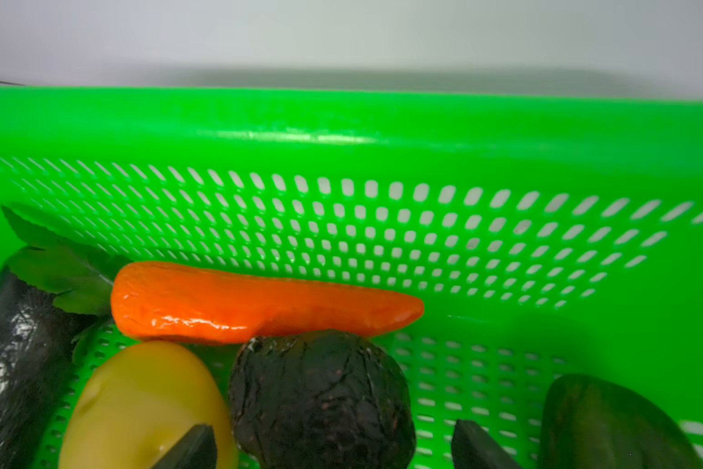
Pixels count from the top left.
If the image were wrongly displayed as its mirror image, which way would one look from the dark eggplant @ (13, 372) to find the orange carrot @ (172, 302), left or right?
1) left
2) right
1) left
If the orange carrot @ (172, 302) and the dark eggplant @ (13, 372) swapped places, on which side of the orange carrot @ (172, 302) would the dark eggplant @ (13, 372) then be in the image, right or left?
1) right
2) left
1) right
